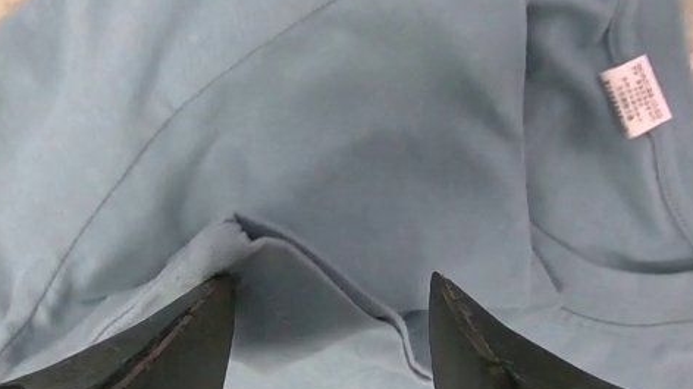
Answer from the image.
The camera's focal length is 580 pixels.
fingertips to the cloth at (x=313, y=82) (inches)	3.1
